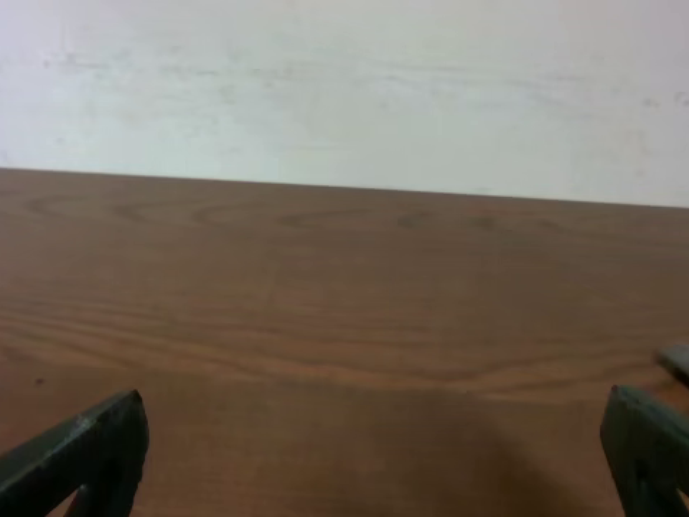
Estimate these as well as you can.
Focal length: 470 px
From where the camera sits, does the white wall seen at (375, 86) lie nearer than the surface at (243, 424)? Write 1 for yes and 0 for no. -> 0
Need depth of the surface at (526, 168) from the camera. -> Maybe 21.6 inches.
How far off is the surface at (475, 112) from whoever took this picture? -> The camera is 20.7 inches from the surface at (475, 112).
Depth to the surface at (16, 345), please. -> The surface at (16, 345) sits about 14.0 inches away.
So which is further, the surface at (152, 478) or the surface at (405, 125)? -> The surface at (405, 125), by depth.
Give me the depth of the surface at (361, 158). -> Depth: 22.7 inches.
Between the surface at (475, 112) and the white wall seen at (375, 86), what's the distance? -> roughly 4.7 inches
